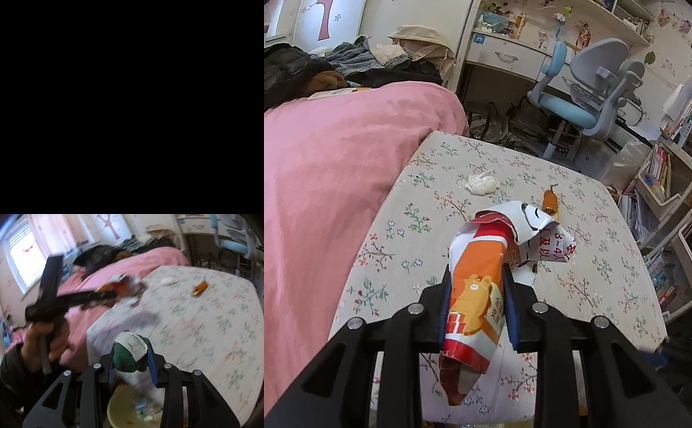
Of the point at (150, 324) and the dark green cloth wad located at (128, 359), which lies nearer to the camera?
dark green cloth wad located at (128, 359)

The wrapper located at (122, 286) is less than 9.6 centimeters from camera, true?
no

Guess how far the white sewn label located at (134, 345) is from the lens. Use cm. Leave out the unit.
10.8

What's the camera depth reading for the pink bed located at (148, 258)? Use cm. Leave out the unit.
51.4

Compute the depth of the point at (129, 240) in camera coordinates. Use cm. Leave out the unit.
88.8

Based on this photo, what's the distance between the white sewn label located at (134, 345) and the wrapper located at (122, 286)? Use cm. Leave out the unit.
13.1

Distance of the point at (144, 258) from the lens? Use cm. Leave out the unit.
51.8

